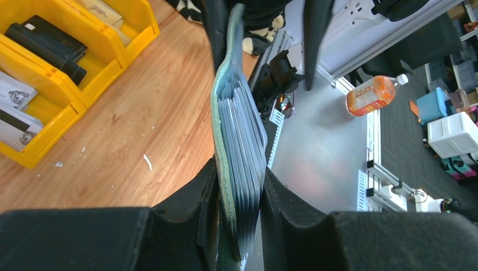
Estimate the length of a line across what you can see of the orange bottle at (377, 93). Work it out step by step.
Physical size ≈ 10.4 cm
Edge pixels: (369, 79), (384, 106)
Apparent size = √((384 - 369)² + (106 - 79)²) = 31 px
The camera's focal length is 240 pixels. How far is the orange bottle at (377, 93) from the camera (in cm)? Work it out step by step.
Distance = focal length × physical size / apparent size = 240 × 10.4 / 31 = 80.5 cm
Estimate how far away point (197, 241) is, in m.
0.065
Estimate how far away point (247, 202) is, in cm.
10.6
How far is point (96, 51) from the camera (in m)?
0.451
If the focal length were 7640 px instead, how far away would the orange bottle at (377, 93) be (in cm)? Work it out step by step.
Distance = focal length × physical size / apparent size = 7640 × 10.4 / 31 = 2563.1 cm
